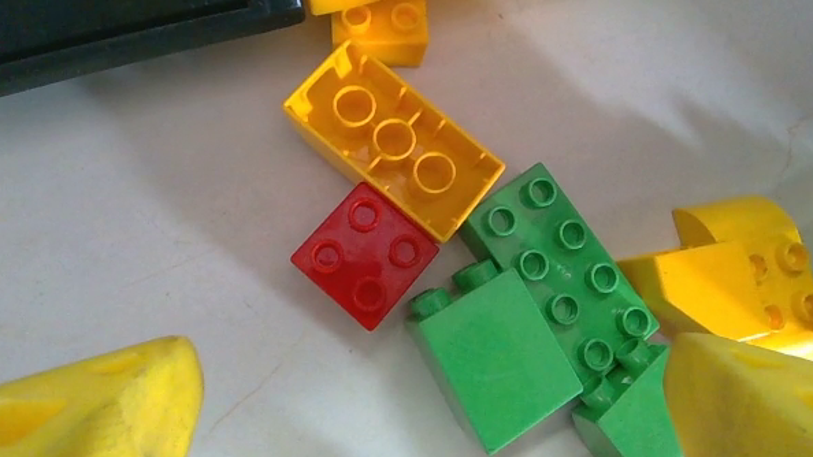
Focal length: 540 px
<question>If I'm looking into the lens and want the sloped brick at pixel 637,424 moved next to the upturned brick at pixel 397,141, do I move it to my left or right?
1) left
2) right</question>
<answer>2) right</answer>
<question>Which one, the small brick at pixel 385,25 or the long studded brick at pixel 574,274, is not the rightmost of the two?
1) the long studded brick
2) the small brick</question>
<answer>2) the small brick</answer>
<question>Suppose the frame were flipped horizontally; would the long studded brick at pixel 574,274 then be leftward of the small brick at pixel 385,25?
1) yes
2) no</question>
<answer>1) yes</answer>
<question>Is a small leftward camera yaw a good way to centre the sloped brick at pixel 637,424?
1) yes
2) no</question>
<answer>2) no</answer>
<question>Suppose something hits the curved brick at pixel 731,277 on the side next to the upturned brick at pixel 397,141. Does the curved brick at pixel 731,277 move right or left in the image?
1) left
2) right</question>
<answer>2) right</answer>
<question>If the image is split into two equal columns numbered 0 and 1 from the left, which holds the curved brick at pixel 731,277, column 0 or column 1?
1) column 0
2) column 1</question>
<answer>2) column 1</answer>
